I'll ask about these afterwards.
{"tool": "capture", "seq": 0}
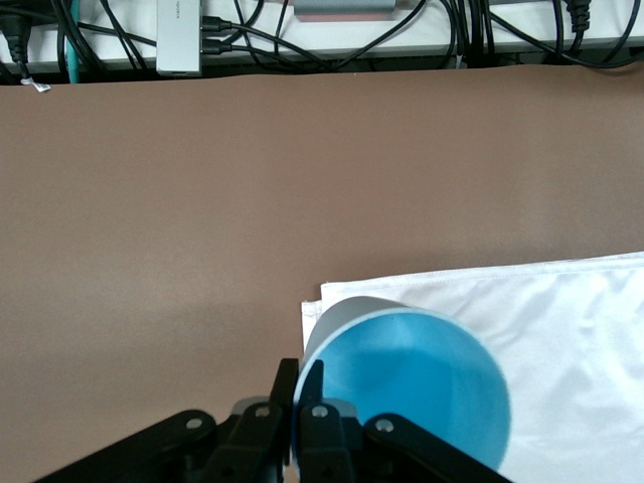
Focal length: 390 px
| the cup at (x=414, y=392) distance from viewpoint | 0.190 m |
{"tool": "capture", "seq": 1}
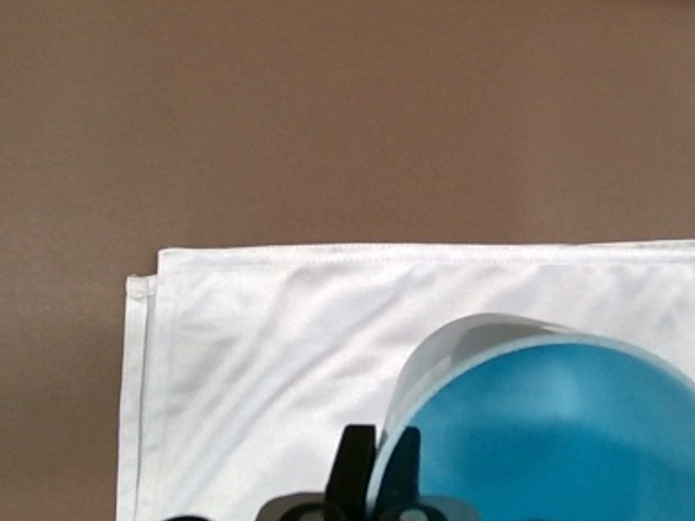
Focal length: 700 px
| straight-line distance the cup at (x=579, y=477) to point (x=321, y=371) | 0.210 m |
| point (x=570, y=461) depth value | 0.193 m |
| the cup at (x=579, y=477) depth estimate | 0.190 m |
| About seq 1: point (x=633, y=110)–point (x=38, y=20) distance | 0.343 m |
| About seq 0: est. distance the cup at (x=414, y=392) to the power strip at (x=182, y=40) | 0.352 m |
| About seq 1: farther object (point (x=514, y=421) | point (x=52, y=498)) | Point (x=52, y=498) |
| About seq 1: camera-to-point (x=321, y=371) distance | 0.384 m |
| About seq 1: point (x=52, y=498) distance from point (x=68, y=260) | 0.123 m |
